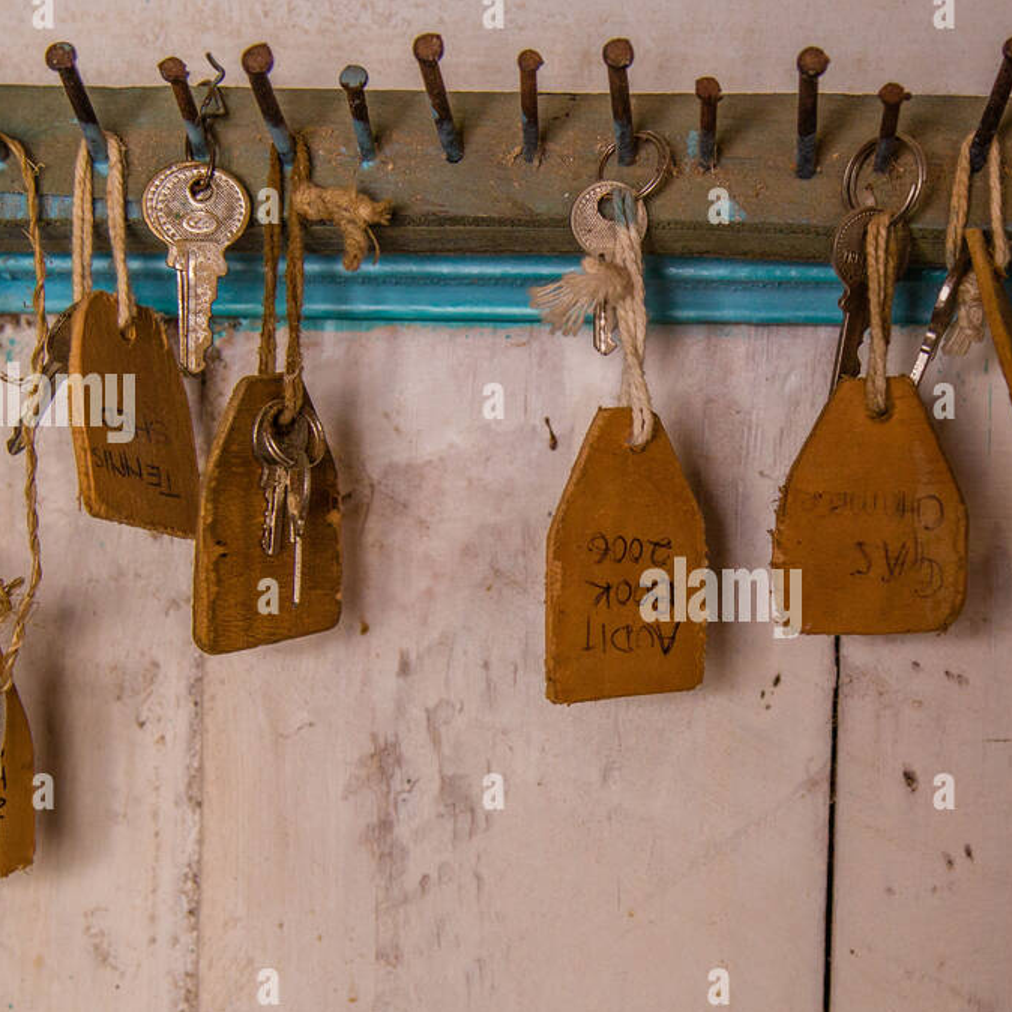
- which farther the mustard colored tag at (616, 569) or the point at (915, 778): The point at (915, 778)
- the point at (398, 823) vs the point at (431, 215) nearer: The point at (431, 215)
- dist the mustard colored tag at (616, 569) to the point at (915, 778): 10.3 centimeters
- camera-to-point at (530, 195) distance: 33.1 centimeters
